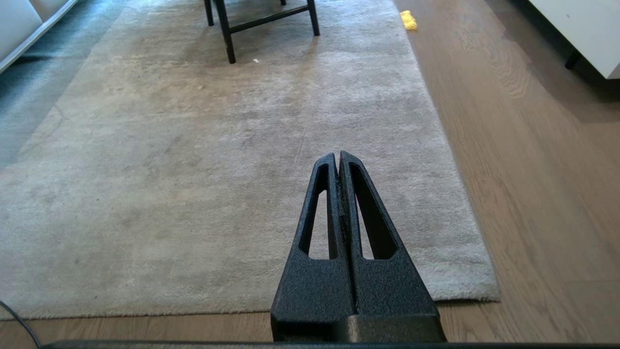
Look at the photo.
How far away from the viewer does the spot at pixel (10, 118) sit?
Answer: 1183mm.
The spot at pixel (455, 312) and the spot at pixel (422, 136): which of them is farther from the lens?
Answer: The spot at pixel (422, 136).
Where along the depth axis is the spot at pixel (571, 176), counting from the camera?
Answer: 846mm.
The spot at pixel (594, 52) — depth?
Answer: 950mm.
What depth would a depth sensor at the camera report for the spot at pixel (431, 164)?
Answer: 902mm.
